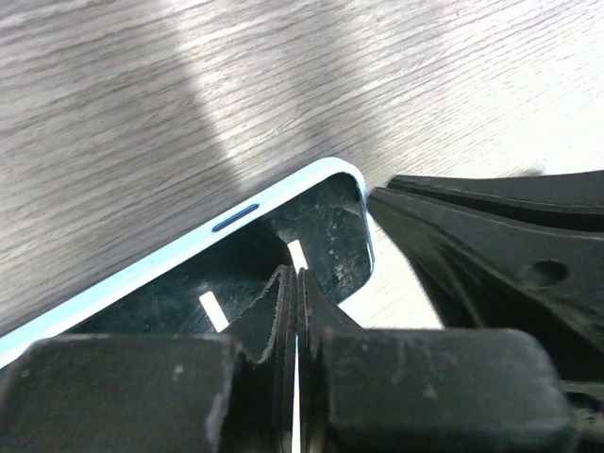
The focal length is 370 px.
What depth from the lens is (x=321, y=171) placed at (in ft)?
0.463

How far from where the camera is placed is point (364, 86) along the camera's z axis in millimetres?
144

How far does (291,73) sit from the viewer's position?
126 millimetres

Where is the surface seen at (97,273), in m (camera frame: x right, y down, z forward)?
(-0.069, 0.015, 0.124)

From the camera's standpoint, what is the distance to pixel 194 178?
0.415 feet

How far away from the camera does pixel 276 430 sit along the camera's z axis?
69mm

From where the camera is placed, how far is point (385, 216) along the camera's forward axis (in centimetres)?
13.9

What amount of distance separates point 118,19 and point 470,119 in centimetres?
16.0

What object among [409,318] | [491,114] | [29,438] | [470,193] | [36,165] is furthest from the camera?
[409,318]

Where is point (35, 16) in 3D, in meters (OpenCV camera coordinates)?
(-0.064, -0.050, 0.087)

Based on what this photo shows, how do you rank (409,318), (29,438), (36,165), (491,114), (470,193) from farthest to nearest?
(409,318), (491,114), (470,193), (36,165), (29,438)

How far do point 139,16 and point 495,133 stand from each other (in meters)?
0.182

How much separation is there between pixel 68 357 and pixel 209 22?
0.103 m

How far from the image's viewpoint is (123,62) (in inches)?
3.95

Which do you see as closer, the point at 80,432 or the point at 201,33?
the point at 80,432

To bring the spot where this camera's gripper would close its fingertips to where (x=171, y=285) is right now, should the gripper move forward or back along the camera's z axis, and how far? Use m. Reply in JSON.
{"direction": "back", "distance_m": 0.021}

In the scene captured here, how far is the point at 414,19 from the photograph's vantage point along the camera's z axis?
0.464 ft

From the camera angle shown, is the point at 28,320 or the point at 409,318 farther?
the point at 409,318

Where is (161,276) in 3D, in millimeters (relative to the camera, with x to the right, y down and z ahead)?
(-48, 16, 125)

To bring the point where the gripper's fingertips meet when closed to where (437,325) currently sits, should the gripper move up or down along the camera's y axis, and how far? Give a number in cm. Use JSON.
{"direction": "down", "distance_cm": 5.3}

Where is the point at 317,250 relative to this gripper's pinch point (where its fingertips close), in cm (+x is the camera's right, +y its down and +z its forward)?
(1.0, -0.9, 0.8)

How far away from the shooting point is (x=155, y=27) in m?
0.101

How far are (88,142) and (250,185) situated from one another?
2.14 inches

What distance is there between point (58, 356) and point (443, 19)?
170 mm

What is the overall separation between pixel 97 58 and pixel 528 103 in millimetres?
211

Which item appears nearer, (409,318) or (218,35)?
(218,35)

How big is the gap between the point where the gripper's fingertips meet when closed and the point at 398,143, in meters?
0.076
